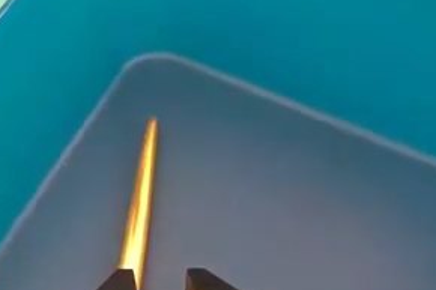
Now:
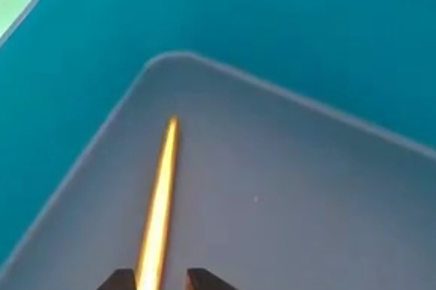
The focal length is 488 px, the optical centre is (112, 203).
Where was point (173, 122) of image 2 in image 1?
[153, 123]
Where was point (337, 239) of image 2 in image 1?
[317, 239]
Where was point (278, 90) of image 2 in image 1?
[257, 91]
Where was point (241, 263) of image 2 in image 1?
[221, 265]
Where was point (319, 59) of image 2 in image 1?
[296, 59]
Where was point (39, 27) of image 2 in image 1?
[13, 30]
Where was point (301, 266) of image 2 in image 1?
[281, 267]
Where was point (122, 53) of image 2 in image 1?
[100, 55]
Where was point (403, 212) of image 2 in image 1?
[381, 211]
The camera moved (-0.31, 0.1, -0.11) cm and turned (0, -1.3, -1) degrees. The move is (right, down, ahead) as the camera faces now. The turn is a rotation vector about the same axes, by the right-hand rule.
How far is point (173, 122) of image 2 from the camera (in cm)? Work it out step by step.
Same point in image 1: (153, 123)
Lens distortion: small
With the camera's turn undone = (153, 123) rotated by (0, 1.3, 1) degrees = (166, 124)
Parallax in x = 166 - 173 = -7 px, too small to triangulate
Estimated depth ~ 18.0 cm
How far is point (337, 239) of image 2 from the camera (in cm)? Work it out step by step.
Same point in image 1: (317, 239)
Lens distortion: small
With the camera's turn undone = (317, 239) rotated by (0, 1.3, 1) degrees = (329, 243)
Parallax in x = 329 - 337 = -8 px, too small to triangulate
Estimated depth ~ 15.5 cm
